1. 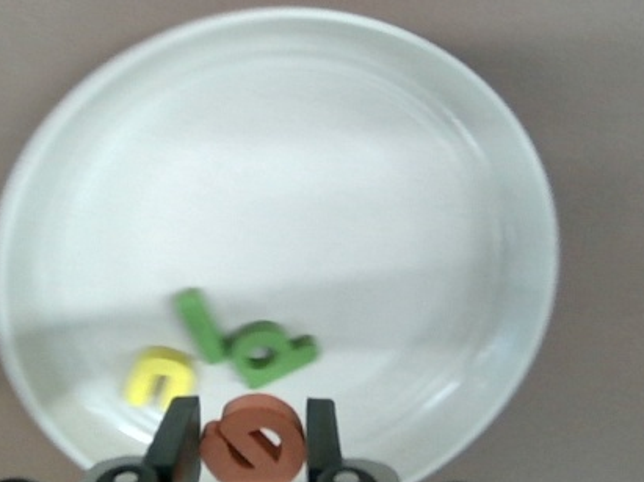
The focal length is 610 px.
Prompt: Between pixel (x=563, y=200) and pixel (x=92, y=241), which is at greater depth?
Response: pixel (x=563, y=200)

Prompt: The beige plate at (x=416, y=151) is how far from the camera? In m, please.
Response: 0.221

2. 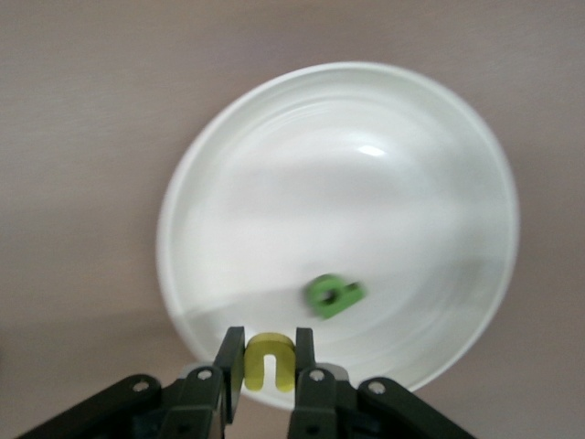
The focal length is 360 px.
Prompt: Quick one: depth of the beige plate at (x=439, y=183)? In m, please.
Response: 0.208

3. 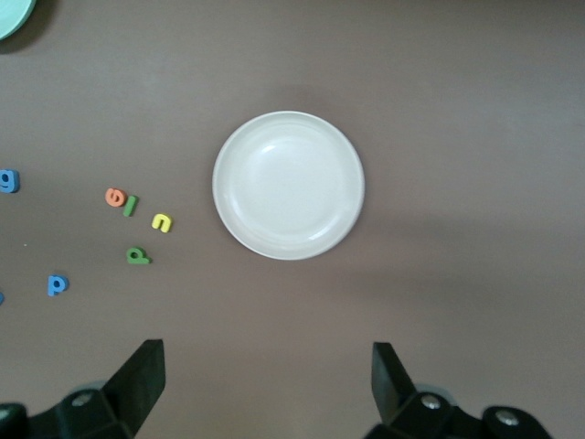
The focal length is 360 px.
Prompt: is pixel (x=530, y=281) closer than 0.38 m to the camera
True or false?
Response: False.

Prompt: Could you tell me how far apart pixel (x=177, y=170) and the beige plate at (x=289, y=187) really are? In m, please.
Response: 0.158

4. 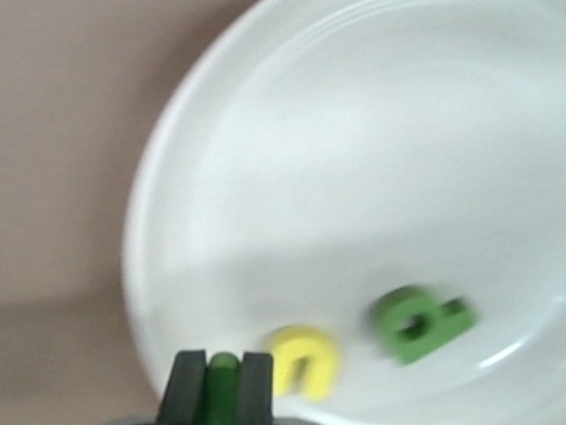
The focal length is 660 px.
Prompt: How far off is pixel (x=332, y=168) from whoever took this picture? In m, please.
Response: 0.212

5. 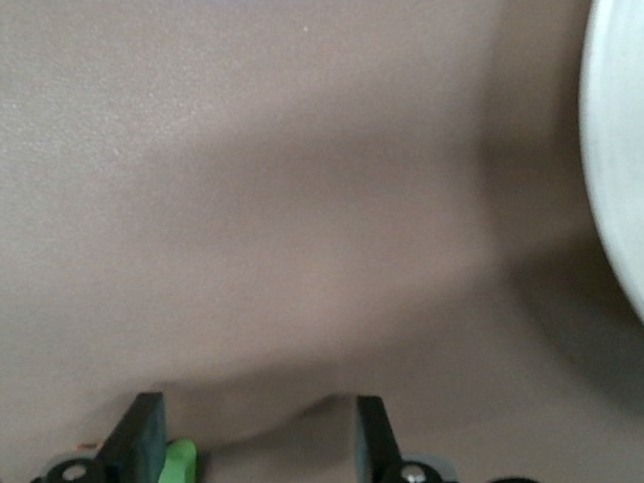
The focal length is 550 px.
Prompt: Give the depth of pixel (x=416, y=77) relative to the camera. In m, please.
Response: 0.147

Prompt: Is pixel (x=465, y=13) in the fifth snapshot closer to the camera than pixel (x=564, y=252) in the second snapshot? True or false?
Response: True.

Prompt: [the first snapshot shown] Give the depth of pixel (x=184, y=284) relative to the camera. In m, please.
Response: 0.228

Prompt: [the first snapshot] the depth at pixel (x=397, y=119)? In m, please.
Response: 0.214

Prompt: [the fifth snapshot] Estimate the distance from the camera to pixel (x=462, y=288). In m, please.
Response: 0.159

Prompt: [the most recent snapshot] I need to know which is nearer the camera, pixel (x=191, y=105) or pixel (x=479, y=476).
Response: pixel (x=191, y=105)

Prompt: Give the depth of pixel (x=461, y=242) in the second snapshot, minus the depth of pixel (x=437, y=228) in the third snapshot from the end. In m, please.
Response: -0.283

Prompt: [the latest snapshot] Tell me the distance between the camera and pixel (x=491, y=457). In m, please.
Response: 0.170

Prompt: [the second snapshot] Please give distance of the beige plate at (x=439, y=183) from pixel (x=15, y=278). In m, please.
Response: 0.251

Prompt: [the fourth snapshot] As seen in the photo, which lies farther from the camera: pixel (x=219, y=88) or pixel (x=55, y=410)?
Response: pixel (x=55, y=410)

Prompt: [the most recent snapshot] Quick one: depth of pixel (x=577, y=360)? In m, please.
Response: 0.165

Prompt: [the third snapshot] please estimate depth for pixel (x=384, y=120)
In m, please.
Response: 0.470

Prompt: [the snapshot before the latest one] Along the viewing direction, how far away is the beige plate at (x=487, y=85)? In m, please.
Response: 0.208

